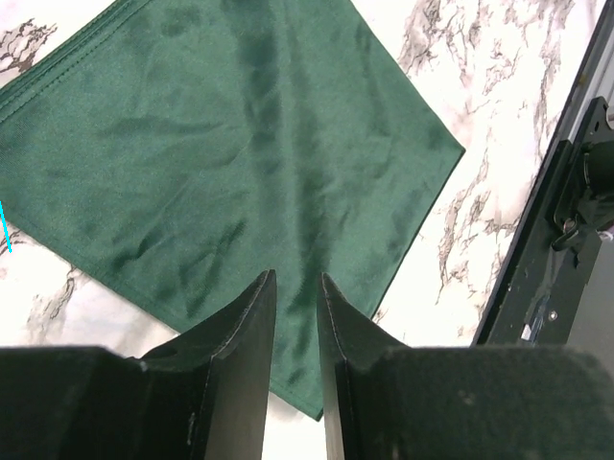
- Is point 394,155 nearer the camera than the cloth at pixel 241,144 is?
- Nope.
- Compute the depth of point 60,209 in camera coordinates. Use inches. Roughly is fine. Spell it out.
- Seven inches.
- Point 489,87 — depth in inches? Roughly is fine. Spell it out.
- Fourteen inches.
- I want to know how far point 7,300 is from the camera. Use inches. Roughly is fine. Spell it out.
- Seven inches.
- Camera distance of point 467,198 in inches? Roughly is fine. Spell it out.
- Thirteen inches.
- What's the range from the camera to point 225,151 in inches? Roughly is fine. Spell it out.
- Nine inches.
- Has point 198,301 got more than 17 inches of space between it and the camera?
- Nope.
